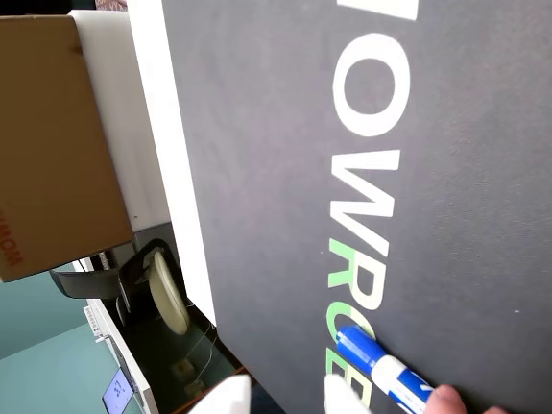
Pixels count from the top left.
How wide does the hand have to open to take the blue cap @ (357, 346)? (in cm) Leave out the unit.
1.8

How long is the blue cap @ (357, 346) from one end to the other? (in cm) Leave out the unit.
2.8

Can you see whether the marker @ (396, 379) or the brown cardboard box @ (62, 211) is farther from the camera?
brown cardboard box

